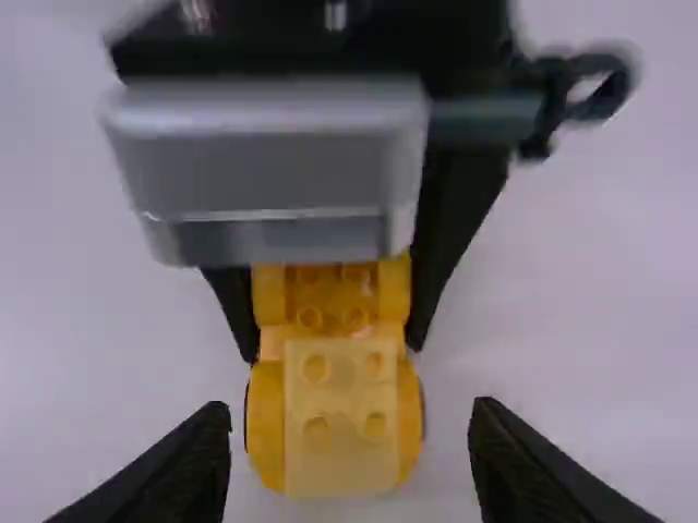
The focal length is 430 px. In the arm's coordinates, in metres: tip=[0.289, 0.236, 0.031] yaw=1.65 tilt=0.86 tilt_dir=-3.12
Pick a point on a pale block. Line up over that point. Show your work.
Pale block: at (340, 418)
Going straight down, the gripper lands at: (347, 429)
Gap right in the image ≈ -0.002 m
Gap up in the image ≈ 0.003 m
Image right, in the arm's axes = (cos(yaw), sin(yaw)) = (cos(1.65), sin(1.65)) = (-0.079, 0.997)
Image up, in the arm's axes = (-sin(yaw), cos(yaw)) = (-0.997, -0.079)
Move = gap right * image right + gap up * image up = -0.002 * (-0.079, 0.997) + 0.003 * (-0.997, -0.079) = (-0.003, -0.002) m
New position = tip + move = (0.289, 0.236) + (-0.003, -0.002) = (0.286, 0.234) m
Distance to move = sqrt((-0.003)^2 + (-0.002)^2) = 0.004 m
Already lined up (within 0.02 m)? 0.004 < 0.02, so yes
